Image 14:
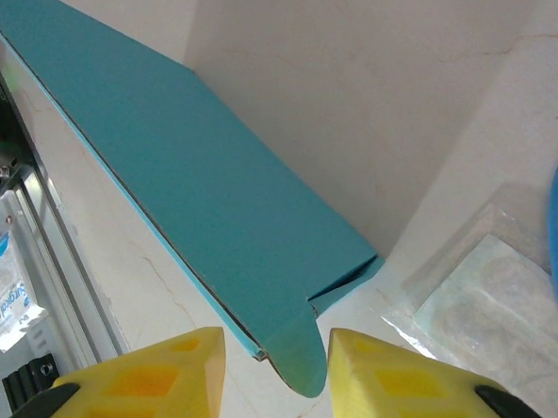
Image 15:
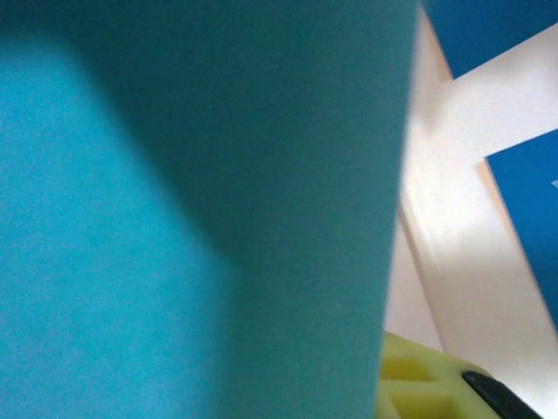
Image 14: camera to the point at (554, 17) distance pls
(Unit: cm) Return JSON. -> {"answer_cm": 18.9}
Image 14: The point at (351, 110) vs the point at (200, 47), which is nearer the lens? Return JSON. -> {"answer": "point at (351, 110)"}
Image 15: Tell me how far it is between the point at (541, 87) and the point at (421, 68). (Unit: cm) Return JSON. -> {"answer_cm": 16.3}
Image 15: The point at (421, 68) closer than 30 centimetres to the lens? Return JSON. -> {"answer": false}
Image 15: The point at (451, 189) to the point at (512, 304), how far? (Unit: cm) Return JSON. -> {"answer_cm": 17.7}
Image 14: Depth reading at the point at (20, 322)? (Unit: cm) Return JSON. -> {"answer_cm": 36.8}
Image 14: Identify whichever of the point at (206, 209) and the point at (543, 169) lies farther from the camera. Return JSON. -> {"answer": "point at (543, 169)"}
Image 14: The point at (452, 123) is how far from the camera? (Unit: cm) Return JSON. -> {"answer_cm": 20.8}
